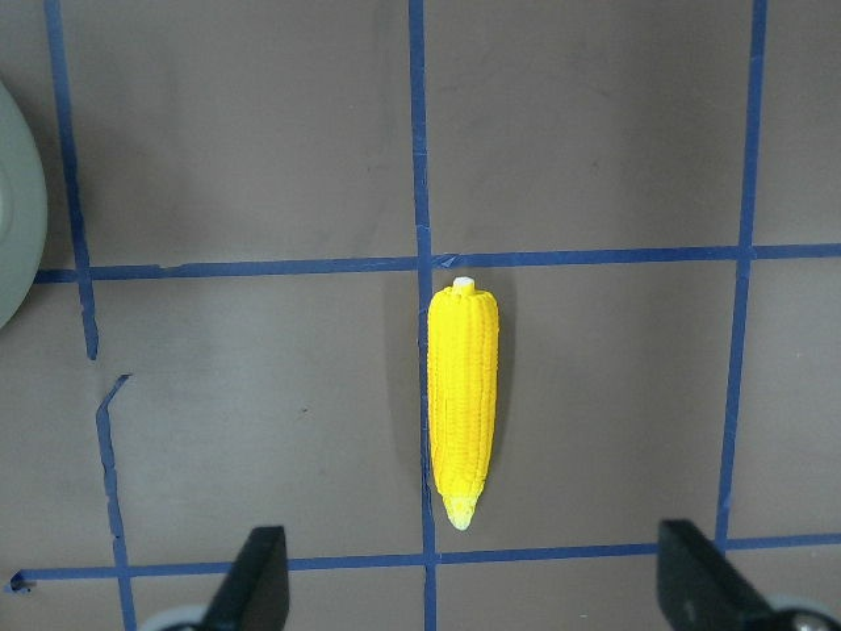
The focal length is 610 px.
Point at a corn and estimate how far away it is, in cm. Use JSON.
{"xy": [463, 312], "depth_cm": 40.5}
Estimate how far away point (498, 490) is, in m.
0.48
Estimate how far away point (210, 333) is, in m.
0.45
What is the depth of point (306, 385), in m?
0.46
